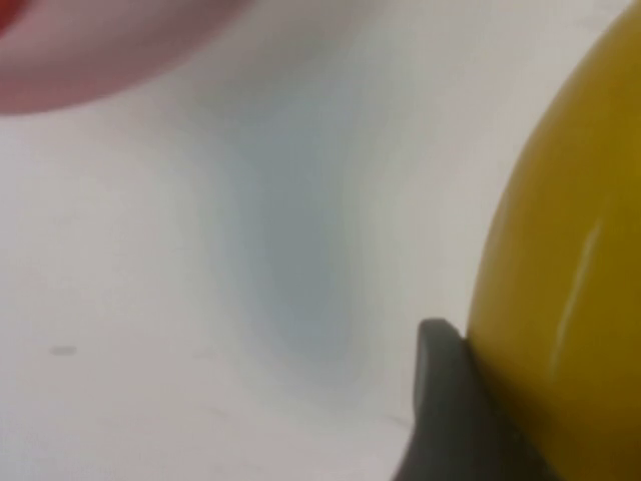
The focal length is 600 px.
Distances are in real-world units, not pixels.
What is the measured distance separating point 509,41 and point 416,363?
108 mm

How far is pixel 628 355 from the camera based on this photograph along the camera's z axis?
0.087m

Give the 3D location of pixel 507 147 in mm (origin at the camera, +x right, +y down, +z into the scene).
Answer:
(62, -32, 193)

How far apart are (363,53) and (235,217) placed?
0.066 meters

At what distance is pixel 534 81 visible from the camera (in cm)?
19.0

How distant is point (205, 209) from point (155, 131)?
0.029 m

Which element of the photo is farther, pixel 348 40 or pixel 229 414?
pixel 229 414

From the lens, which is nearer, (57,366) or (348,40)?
(348,40)

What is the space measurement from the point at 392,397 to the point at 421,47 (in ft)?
0.381

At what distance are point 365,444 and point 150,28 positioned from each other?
0.156 m

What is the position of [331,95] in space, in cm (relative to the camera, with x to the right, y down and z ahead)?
(0.6, -4.8, 19.2)

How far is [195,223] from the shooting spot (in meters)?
0.198

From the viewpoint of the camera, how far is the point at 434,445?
0.069 m

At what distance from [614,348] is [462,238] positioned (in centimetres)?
11.2

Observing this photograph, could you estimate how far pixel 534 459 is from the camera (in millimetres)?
66

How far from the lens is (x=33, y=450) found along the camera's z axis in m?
0.218

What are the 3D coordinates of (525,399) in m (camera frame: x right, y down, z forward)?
(0.034, 0.024, 0.097)

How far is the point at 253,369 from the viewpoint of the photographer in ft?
0.686

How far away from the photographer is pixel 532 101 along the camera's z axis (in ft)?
0.626

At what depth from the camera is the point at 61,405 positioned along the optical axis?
21.5 centimetres
